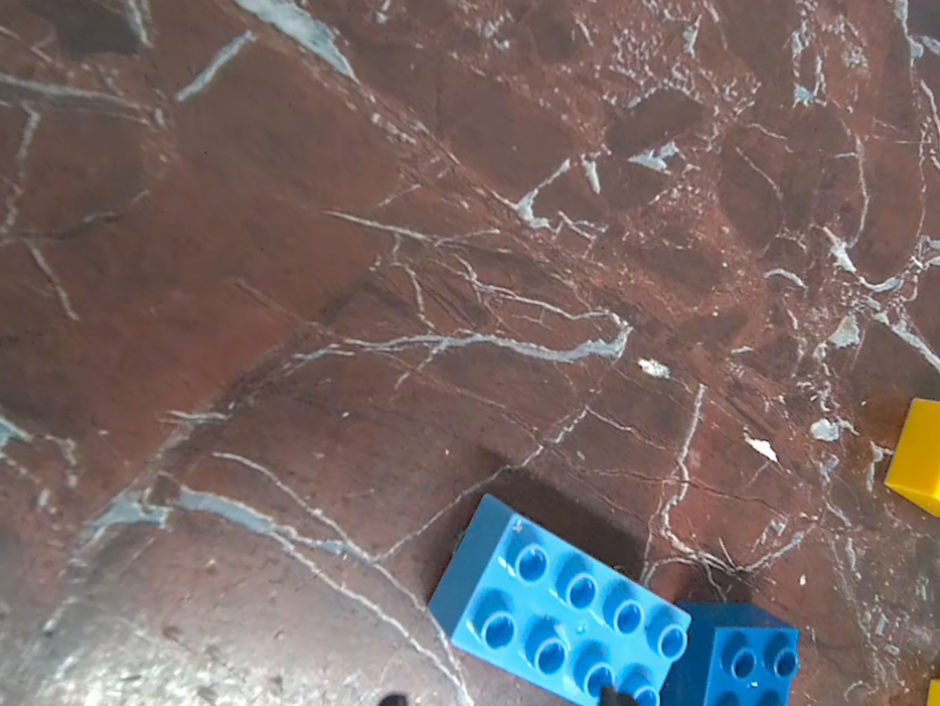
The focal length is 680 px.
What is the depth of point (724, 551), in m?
0.213
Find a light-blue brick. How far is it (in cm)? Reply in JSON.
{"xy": [535, 606], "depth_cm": 16.5}
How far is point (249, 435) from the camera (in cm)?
15.5
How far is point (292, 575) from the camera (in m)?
0.160
